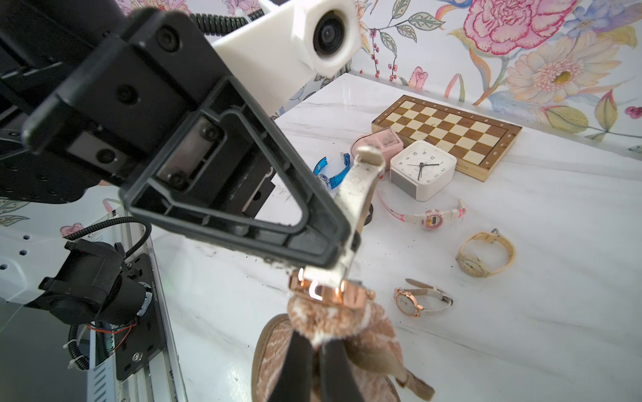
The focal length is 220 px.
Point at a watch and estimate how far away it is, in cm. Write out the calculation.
Pixel: (471, 264)
Endpoints: (460, 267), (510, 242)
Size in pixels = sqrt((510 - 460)^2 + (267 - 242)^2) = 56 px
True size: about 7.9 cm
Depth = focal length * true size / size in pixels = 220 * 7.9 / 56 = 31.0 cm
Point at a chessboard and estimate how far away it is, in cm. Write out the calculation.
Pixel: (478, 138)
Endpoints: (389, 107), (504, 155)
Size in pixels = sqrt((504 - 389)^2 + (155 - 107)^2) = 125 px
True size: about 24.2 cm
Depth = focal length * true size / size in pixels = 220 * 24.2 / 125 = 42.6 cm
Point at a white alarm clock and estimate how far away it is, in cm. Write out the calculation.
Pixel: (422, 166)
Endpoints: (406, 192), (437, 147)
Size in pixels = sqrt((437 - 406)^2 + (192 - 147)^2) = 55 px
True size: about 9.8 cm
Depth = focal length * true size / size in pixels = 220 * 9.8 / 55 = 39.2 cm
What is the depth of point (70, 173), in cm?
7.7
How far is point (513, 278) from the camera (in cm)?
29.1
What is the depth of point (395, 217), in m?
0.385
